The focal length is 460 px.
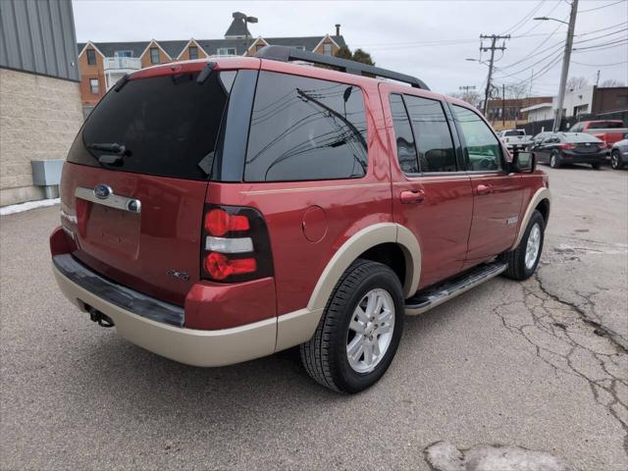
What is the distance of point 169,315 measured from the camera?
85.1 inches

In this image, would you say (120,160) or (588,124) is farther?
(588,124)

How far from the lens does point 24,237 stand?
6473 mm

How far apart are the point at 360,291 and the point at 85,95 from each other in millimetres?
59109

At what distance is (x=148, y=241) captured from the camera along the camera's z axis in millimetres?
2258

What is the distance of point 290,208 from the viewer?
2.19 m

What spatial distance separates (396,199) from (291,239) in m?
0.93

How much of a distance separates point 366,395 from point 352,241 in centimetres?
99

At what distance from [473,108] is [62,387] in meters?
3.86

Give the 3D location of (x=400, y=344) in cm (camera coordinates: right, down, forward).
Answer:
(66, 83, 345)

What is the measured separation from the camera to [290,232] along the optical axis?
2.19 m

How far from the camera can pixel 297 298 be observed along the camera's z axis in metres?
2.29

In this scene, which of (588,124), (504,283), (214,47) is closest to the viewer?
(504,283)

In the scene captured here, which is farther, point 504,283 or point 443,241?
point 504,283

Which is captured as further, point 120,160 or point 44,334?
point 44,334

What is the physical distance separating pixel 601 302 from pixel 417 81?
2804mm

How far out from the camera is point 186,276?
83.9 inches

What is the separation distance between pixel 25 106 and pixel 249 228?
915 centimetres

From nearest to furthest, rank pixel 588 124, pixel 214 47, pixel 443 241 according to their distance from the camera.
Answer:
pixel 443 241, pixel 588 124, pixel 214 47

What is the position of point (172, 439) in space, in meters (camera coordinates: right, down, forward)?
(-0.73, 1.05, 2.36)

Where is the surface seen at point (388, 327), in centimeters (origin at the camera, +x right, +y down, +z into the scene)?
(47, 58, 291)

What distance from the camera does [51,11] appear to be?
952 centimetres

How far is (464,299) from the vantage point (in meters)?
4.43
